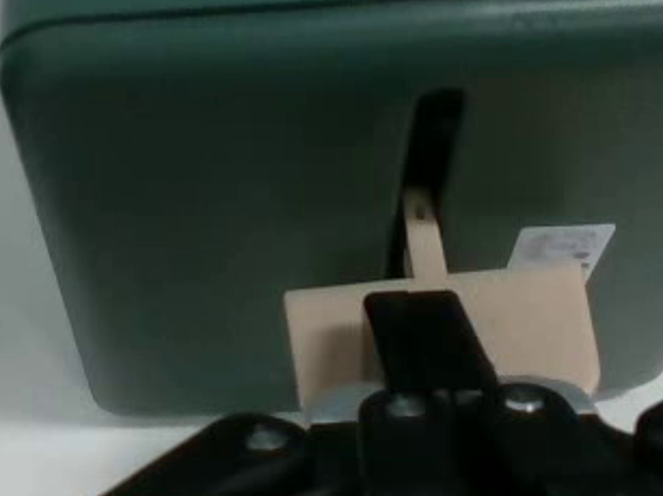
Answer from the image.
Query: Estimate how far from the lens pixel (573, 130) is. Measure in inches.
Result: 7.8
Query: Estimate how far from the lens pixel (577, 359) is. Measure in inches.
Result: 8.3
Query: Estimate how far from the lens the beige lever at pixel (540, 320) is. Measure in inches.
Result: 8.4
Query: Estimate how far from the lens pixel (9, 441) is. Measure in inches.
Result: 12.2
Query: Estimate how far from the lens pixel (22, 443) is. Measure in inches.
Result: 12.2
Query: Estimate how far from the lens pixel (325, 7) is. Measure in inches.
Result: 7.0
